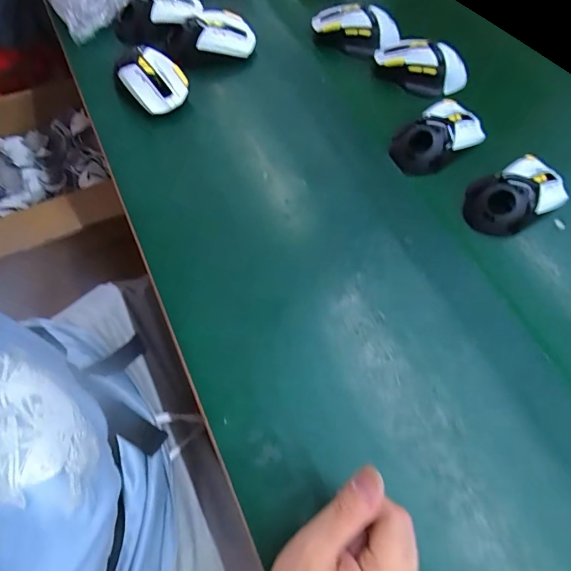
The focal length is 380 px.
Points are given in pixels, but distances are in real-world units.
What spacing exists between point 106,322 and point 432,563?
412 millimetres

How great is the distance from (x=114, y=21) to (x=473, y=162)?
1.723 feet

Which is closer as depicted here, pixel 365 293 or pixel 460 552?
pixel 460 552

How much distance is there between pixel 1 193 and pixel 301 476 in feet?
3.379

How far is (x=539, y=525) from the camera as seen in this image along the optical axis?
293 mm

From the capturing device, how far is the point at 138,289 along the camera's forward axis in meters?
0.514

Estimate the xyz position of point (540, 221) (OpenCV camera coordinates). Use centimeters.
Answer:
(28.3, -7.1, 41.7)

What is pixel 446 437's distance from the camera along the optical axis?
1.043 feet

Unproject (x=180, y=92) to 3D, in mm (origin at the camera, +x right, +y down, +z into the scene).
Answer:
(-128, -236, 459)

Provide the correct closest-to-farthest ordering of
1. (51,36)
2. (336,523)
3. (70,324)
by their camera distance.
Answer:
(336,523) → (70,324) → (51,36)

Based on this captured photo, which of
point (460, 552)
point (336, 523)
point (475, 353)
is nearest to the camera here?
point (336, 523)

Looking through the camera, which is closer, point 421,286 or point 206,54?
point 421,286

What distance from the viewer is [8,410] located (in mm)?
237

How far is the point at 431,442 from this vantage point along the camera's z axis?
1.037ft

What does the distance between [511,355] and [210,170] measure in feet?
1.245

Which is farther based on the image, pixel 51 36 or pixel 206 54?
pixel 51 36

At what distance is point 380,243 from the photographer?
14.99 inches

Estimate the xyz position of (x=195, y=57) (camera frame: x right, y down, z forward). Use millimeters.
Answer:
(-118, -301, 496)

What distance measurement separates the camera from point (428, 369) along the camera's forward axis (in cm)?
34.0

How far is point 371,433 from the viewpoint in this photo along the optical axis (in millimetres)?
317

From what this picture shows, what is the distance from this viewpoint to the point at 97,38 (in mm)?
519

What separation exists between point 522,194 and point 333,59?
1.095ft

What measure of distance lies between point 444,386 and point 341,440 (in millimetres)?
104
